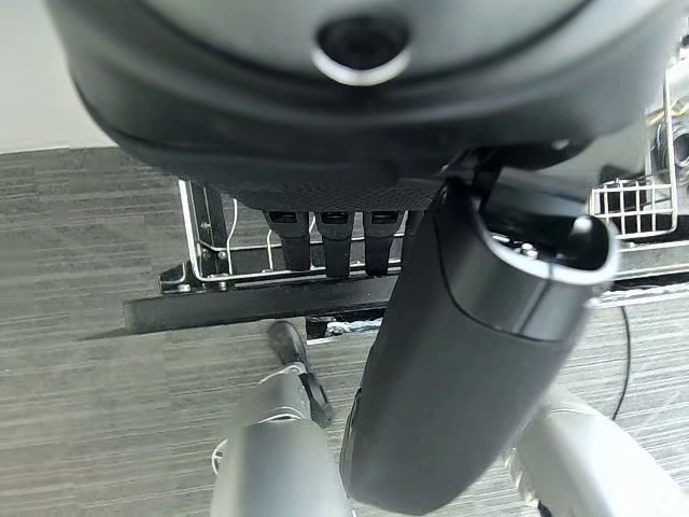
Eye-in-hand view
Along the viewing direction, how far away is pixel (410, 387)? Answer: 68 millimetres.
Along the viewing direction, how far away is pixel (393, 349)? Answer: 71 millimetres.
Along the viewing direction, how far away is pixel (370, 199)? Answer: 98 millimetres.
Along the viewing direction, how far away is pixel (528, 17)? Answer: 38 millimetres.
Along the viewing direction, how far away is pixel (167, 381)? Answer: 715 millimetres.
